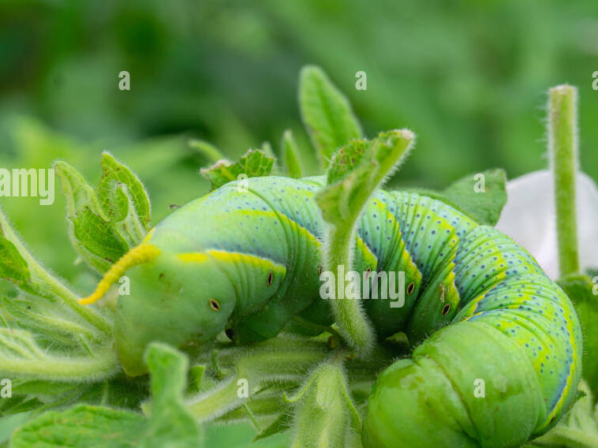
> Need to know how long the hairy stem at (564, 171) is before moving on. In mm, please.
Estimated 29 mm.
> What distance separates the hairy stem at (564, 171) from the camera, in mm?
222 mm.
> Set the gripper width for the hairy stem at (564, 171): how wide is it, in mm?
About 4 mm across.
